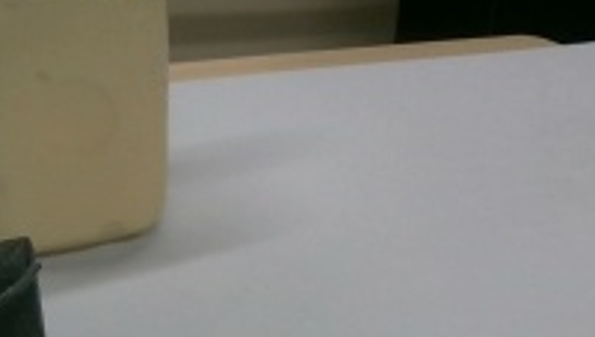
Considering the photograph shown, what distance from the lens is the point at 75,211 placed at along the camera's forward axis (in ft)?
0.854

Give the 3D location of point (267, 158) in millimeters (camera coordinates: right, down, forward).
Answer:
(-17, -5, 372)

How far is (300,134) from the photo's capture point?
40.9cm

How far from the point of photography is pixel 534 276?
291 millimetres

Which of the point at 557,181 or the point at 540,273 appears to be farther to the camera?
the point at 557,181

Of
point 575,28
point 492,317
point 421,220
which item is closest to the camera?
point 492,317

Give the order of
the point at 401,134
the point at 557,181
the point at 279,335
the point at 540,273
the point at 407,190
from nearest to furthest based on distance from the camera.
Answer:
the point at 279,335 < the point at 540,273 < the point at 407,190 < the point at 557,181 < the point at 401,134

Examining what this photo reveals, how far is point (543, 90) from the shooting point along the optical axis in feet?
1.765

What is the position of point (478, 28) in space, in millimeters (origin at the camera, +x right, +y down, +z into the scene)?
(442, -342, 1619)

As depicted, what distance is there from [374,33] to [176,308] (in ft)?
6.215

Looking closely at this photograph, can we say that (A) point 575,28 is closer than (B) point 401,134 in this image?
No

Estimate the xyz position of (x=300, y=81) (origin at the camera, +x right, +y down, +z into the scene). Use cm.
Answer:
(0.2, -6.6, 50.2)

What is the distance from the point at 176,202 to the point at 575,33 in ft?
4.322

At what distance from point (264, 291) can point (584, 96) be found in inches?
15.04

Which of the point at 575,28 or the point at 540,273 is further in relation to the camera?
the point at 575,28

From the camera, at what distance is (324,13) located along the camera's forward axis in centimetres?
191.8

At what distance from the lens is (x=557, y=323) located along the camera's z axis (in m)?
0.261

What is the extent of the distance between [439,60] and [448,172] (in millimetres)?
232

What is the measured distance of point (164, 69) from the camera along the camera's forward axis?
10.17 inches

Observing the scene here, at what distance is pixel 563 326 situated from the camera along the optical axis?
0.850 ft

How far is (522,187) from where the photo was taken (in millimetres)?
370

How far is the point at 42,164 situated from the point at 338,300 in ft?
0.420

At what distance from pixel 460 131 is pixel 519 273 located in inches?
6.44
